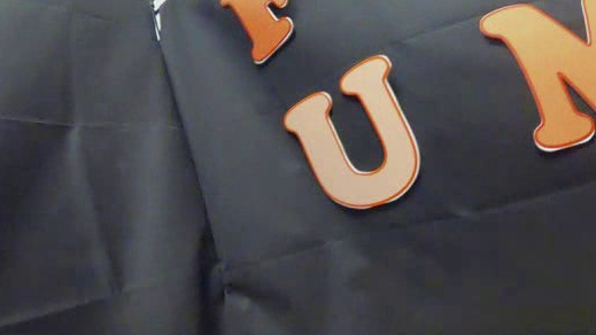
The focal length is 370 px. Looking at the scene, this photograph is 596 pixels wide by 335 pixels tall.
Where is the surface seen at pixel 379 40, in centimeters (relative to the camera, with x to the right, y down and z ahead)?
(16.7, -30.0, 70.4)

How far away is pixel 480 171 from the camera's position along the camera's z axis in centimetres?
58.6

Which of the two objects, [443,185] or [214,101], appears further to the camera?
[214,101]

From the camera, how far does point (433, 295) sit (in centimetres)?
62.7

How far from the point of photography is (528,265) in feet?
1.733

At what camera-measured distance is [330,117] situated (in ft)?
2.542

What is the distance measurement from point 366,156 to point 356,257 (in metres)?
0.235

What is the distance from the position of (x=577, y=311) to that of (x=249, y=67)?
0.970 metres

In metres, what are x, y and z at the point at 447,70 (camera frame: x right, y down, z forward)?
(0.274, -0.213, 0.624)

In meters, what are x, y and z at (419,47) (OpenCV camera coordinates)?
(0.232, -0.269, 0.648)

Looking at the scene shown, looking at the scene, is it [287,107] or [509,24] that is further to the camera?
[287,107]

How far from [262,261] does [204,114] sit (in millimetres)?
457

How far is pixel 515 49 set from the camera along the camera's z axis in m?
0.535

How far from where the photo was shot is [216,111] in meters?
0.931

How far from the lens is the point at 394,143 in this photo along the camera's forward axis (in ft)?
2.234

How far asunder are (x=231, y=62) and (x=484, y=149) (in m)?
0.687

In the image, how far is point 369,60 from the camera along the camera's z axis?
71.6 cm

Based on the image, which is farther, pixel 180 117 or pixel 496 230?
pixel 180 117

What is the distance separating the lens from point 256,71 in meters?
0.928

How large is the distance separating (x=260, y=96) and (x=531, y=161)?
0.638 m

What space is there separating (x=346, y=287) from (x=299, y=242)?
154 millimetres
